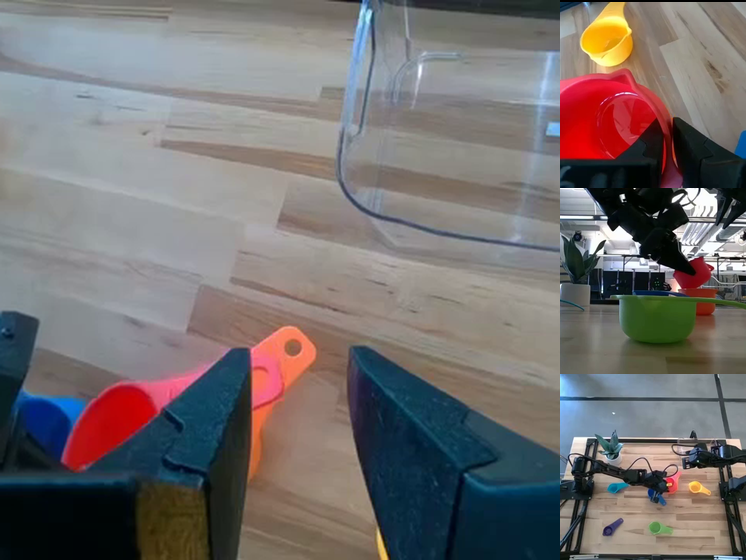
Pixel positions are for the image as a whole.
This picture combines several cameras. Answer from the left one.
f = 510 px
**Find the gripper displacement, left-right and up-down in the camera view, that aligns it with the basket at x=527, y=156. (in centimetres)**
right by 16.8 cm; up by 1.7 cm

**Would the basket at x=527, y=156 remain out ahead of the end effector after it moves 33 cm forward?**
no

